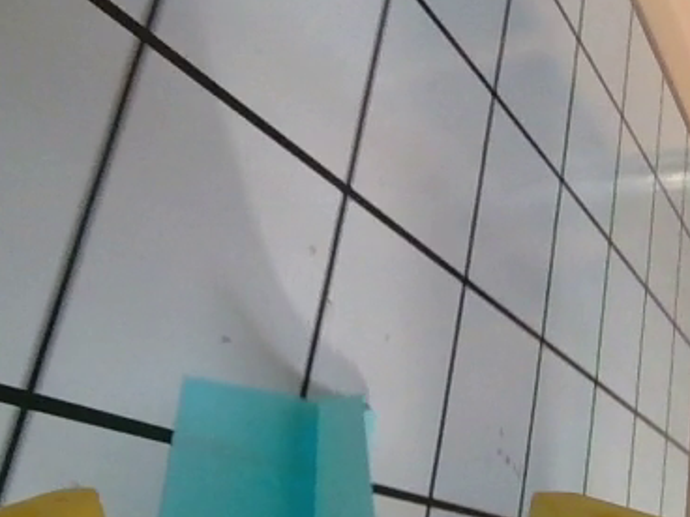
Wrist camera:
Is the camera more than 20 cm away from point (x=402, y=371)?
yes
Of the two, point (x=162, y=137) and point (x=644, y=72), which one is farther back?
point (x=644, y=72)
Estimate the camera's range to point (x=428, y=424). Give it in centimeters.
31.9
